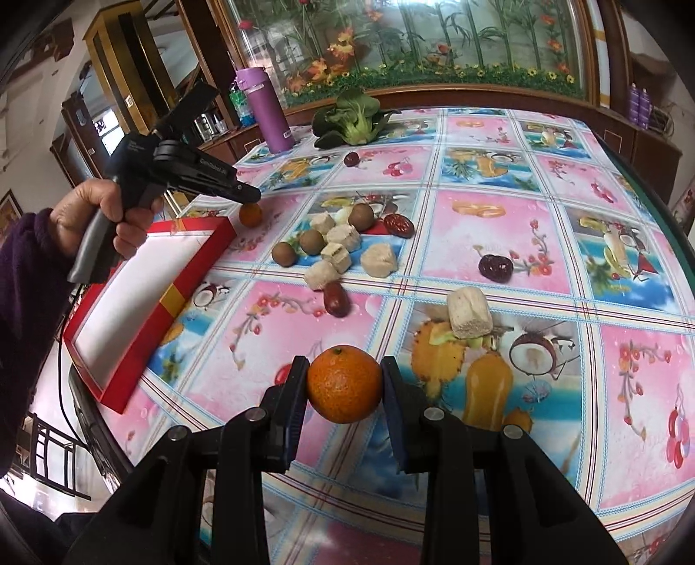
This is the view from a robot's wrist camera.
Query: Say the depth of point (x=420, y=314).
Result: It's about 6.8 in away.
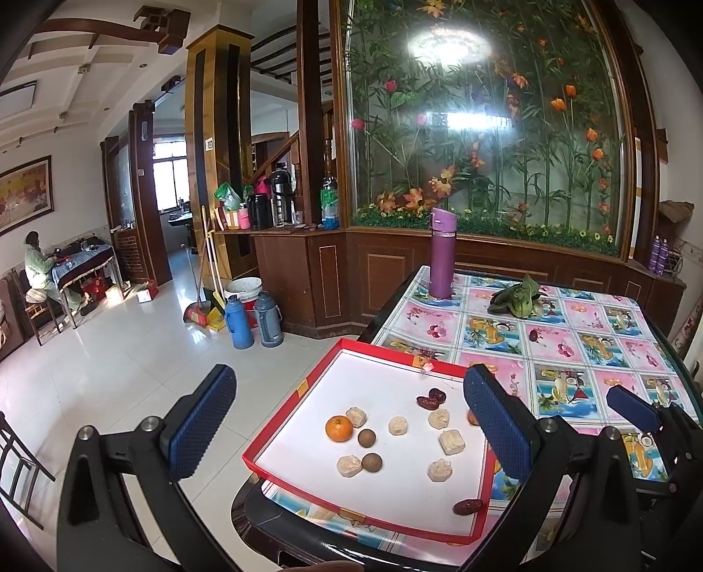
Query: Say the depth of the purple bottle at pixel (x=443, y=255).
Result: It's about 24.4 in away.
